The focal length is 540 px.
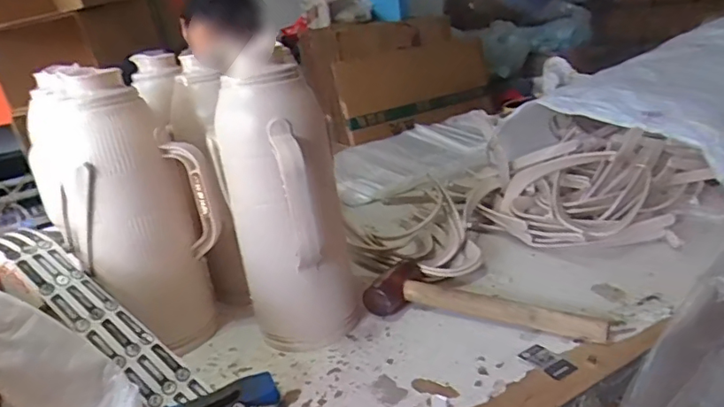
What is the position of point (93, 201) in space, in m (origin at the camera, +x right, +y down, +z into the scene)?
(-0.311, -0.003, 0.626)

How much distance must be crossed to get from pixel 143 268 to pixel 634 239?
0.70 m

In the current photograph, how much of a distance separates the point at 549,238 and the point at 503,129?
0.44 metres

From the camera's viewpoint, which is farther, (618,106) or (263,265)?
(618,106)

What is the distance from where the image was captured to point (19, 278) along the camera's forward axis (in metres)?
0.62

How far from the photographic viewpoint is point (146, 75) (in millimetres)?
943

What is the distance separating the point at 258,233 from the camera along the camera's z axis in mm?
643

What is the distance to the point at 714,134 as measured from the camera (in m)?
0.92

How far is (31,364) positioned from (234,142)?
29.5 centimetres

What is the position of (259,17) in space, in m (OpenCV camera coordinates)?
(-0.258, -0.471, 1.368)

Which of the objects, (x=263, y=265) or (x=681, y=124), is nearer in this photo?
(x=263, y=265)

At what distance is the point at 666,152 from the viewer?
90.1 cm

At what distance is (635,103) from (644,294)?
47.6 centimetres

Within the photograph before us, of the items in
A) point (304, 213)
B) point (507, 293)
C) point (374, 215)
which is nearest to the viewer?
point (304, 213)

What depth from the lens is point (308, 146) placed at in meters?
0.61

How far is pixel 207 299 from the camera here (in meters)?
0.71

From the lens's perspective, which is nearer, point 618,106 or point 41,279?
point 41,279

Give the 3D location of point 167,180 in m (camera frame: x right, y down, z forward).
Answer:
(-0.241, -0.028, 0.672)

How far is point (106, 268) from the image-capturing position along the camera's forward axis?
2.180 feet

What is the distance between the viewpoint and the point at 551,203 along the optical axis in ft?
2.83

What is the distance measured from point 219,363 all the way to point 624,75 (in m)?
0.97

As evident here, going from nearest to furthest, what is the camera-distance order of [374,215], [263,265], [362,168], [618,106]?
[263,265] → [618,106] → [374,215] → [362,168]

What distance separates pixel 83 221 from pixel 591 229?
708 millimetres
